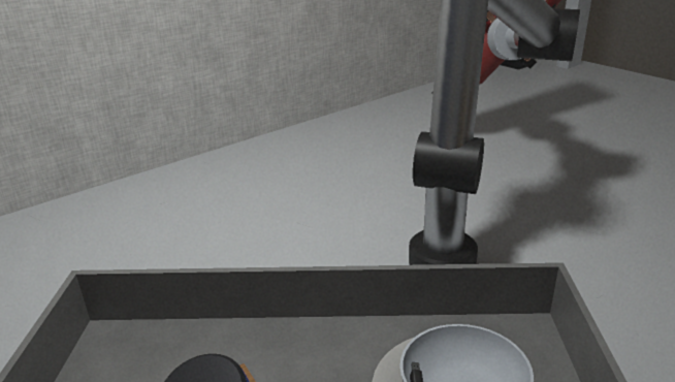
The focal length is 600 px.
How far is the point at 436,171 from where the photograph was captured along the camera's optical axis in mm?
750

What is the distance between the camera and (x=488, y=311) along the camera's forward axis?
744 mm

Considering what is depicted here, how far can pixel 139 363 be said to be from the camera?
2.268 feet

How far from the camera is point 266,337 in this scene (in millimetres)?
724

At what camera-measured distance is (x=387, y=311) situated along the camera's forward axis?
74.7 cm

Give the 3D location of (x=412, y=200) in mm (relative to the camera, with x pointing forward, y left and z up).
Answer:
(1021, -129, -17)

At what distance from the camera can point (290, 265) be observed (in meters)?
0.861

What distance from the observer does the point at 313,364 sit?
67.9cm

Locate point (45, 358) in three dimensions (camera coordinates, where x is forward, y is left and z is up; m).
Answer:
(0.655, 0.317, -0.183)

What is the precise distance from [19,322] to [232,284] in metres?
0.285

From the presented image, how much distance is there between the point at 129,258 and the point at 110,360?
22.2 cm

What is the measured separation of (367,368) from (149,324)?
28.5 centimetres

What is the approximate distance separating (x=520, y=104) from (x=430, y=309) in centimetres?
83.2

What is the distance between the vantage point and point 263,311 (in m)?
0.751

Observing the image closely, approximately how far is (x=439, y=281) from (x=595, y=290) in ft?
0.757

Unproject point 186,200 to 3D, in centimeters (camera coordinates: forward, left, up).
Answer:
(104.6, 26.2, -1.7)

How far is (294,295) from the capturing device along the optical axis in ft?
2.424
